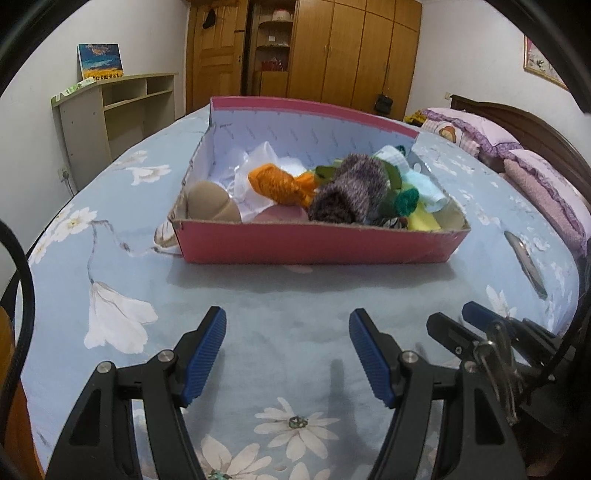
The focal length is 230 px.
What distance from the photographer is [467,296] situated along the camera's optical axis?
177 mm

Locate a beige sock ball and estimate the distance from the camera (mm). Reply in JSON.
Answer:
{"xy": [208, 201], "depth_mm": 164}

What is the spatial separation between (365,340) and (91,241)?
23.4 centimetres

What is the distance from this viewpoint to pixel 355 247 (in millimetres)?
170

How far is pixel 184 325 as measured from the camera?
0.14 metres

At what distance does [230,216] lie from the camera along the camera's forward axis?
6.71 inches

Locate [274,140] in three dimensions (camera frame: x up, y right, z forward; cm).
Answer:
(14.0, -1.4, 26.0)

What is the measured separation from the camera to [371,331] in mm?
91

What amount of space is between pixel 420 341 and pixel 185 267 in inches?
7.68

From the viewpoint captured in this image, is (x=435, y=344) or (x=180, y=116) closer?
(x=435, y=344)

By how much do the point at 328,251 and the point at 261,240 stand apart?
0.05 m

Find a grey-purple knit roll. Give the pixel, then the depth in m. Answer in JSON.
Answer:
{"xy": [347, 192], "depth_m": 0.150}

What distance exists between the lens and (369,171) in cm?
16.4

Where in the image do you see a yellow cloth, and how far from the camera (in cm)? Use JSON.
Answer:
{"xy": [425, 222], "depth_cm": 20.9}

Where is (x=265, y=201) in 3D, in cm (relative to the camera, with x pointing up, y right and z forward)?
(4.1, -1.6, 18.0)

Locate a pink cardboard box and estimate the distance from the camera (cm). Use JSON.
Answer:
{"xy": [314, 245], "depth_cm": 16.5}

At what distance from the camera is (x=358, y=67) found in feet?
6.52

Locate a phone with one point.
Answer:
(524, 258)

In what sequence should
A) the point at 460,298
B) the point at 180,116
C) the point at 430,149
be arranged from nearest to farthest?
the point at 460,298, the point at 430,149, the point at 180,116

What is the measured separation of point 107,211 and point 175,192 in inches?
3.27

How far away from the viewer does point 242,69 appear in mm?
2237

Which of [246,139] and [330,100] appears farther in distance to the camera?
[330,100]
